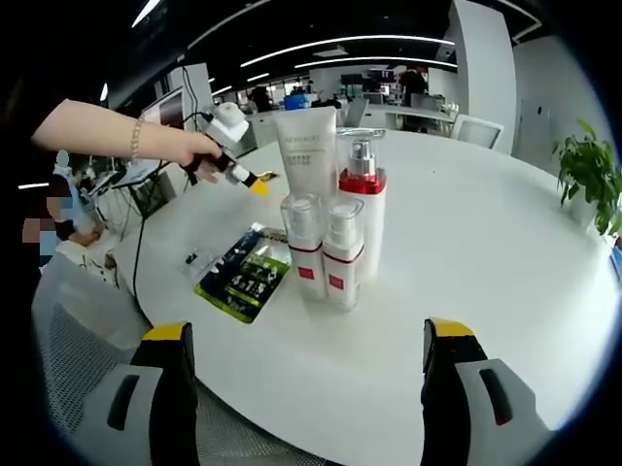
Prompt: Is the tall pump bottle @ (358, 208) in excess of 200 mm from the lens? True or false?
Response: false

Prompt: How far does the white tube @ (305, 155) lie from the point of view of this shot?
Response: 175 mm

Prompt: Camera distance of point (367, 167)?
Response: 154 mm

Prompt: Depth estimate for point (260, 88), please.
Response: 3580 mm

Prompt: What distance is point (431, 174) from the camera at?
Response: 450 mm

